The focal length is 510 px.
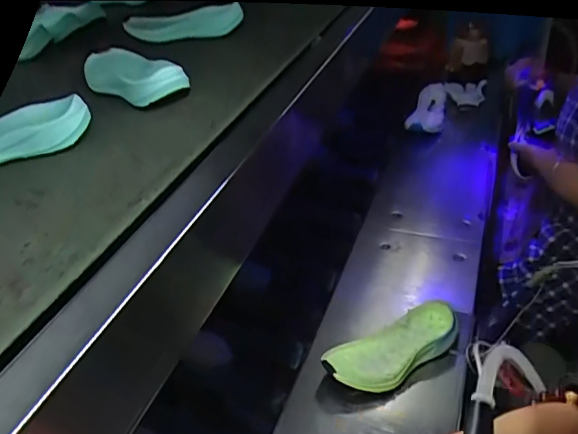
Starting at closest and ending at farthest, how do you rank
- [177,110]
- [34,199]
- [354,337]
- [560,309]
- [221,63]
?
[34,199] → [177,110] → [354,337] → [221,63] → [560,309]

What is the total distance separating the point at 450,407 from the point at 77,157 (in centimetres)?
62.8

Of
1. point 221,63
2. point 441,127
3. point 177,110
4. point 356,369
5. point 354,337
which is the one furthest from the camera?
point 441,127

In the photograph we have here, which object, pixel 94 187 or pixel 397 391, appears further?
pixel 397 391

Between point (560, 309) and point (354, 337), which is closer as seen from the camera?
point (354, 337)

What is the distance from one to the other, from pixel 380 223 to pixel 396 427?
0.47 m

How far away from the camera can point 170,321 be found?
34.16 inches

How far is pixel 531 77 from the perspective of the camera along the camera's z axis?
1.05 metres

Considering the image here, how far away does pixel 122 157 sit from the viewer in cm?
53.8

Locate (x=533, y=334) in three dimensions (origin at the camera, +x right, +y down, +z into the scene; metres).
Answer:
(0.550, 0.265, 1.154)

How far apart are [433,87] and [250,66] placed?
2.347 feet

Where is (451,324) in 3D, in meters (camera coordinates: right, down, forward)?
(0.256, 0.170, 0.809)

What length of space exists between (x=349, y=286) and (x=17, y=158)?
0.56 m

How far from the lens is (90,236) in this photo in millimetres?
424

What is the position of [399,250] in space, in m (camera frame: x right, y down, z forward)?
(0.220, 0.066, 1.017)

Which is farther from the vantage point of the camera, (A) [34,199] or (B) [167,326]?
(B) [167,326]

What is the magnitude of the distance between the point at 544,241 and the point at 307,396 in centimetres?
59.4

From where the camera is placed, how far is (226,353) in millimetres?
865

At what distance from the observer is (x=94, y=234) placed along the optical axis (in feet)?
1.39

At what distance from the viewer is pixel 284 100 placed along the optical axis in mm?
953

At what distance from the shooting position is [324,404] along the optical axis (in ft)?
2.50

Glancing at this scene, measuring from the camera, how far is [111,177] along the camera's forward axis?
1.669 ft

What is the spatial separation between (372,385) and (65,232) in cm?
48.8
